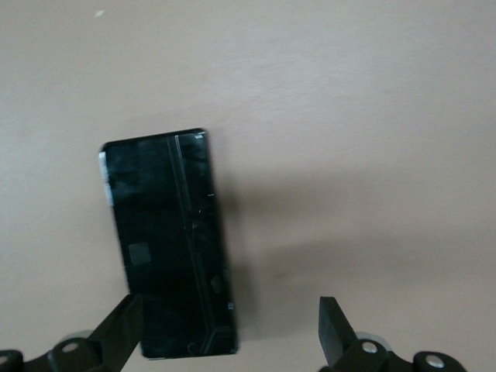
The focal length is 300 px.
Tell me how far the end effector's fingertips are from the black phone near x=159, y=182. -> 8.8 cm
